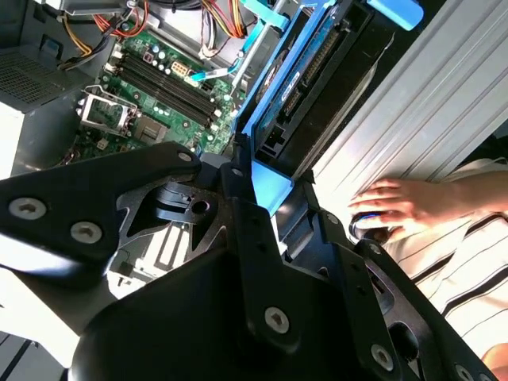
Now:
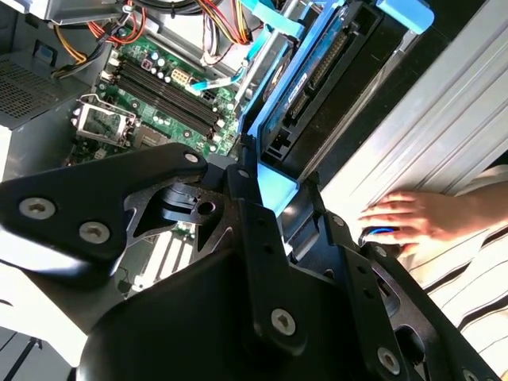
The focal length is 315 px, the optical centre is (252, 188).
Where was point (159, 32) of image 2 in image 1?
[159, 27]
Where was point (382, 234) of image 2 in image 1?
[369, 219]
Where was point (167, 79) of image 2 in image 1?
[167, 71]
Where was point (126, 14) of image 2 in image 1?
[130, 9]
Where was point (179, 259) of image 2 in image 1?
[178, 244]
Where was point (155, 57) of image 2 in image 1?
[156, 50]
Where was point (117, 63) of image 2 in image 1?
[120, 55]
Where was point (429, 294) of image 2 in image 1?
[417, 284]
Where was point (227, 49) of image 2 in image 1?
[224, 43]
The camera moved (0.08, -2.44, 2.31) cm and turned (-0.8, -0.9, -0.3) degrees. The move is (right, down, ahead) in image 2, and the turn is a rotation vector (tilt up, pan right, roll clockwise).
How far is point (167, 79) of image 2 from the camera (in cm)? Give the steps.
In image 1: (167, 71)
Lens distortion: small
Without the rotation = (167, 71) rotated by (0.8, 0.9, 0.3) degrees = (172, 66)
Parallax in y = 66 − 79 = -13 px
Pixels from centre = 66 − 188 = -122 px
Depth = (focal length × move down − pixels from centre × move ahead) / parallax = (315 × (-2.44) − (-122) × 2.31) / (-13) = (-768.6 − (-281.82)) / (-13) = -486.78 / (-13) = 37.4 cm
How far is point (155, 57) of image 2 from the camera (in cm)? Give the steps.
In image 1: (156, 50)
Lens distortion: small
Without the rotation = (156, 50) rotated by (0.8, 0.9, 0.3) degrees = (162, 45)
Parallax in y = 45 − 57 = -12 px
Pixels from centre = 45 − 188 = -143 px
Depth = (focal length × move down − pixels from centre × move ahead) / parallax = (315 × (-2.44) − (-143) × 2.31) / (-12) = (-768.6 − (-330.33)) / (-12) = -438.27 / (-12) = 36.5 cm
